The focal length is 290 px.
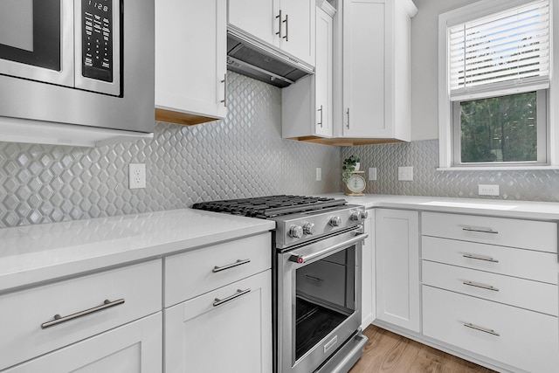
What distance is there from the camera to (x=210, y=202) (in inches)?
69.1

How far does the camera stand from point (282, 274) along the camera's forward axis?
4.18 ft

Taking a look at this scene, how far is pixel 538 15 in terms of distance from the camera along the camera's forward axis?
208 centimetres

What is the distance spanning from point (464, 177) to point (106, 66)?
2486 mm

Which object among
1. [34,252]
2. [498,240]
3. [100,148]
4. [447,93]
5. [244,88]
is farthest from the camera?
[447,93]

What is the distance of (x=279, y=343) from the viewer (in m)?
1.27

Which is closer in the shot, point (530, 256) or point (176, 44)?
point (176, 44)

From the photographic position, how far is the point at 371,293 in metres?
2.07

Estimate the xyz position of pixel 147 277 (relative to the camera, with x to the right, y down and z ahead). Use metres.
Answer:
(-0.39, 0.27, 0.86)

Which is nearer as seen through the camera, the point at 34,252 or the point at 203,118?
the point at 34,252

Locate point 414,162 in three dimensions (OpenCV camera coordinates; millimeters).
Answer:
(1193, -216, 2588)

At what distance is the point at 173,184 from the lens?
1.64 metres

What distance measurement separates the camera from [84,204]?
131 cm

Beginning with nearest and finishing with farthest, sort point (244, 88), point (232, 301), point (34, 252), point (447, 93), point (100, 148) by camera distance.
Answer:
point (34, 252) → point (232, 301) → point (100, 148) → point (244, 88) → point (447, 93)

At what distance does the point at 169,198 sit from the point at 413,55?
2.38m

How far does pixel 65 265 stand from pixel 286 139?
1861 millimetres

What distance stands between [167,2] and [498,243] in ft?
6.76

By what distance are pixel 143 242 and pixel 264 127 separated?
1443mm

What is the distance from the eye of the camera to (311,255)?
4.51 feet

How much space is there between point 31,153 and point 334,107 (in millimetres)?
1904

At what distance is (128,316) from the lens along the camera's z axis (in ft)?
2.69

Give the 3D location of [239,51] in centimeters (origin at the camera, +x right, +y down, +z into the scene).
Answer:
(-23, -77, 167)

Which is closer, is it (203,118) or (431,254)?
(203,118)
